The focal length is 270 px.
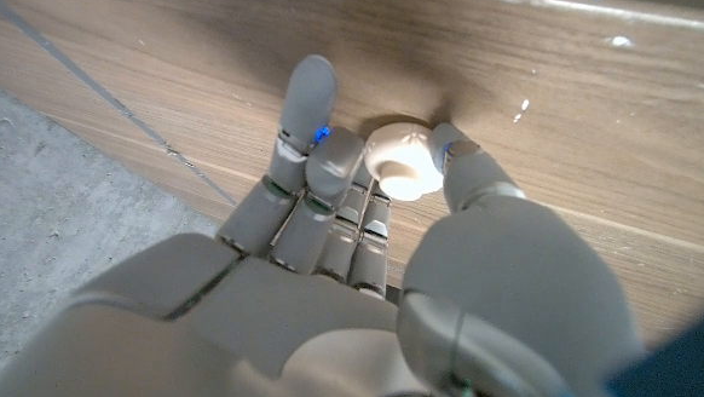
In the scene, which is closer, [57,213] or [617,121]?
[617,121]

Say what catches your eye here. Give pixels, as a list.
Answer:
- small cream ring (400, 162)

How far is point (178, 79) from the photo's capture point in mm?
184

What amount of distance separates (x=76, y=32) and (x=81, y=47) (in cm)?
1.9

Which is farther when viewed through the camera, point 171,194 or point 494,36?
point 171,194

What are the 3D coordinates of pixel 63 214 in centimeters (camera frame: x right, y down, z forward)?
(-45.7, 2.4, 42.3)

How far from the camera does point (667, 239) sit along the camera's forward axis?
0.156 metres

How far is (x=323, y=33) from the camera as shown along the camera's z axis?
11.7 centimetres

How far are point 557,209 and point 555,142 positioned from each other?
0.061 m

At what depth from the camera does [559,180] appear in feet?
0.474

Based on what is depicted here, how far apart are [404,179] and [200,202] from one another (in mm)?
508

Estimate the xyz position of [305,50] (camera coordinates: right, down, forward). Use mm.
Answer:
(-22, -63, 128)

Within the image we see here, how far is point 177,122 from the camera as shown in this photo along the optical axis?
0.800ft

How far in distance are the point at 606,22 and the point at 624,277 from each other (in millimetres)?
219

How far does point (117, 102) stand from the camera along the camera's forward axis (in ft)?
0.818

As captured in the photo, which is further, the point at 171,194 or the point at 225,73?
the point at 171,194

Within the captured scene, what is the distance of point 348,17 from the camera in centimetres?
10.8

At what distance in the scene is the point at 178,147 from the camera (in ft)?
0.989
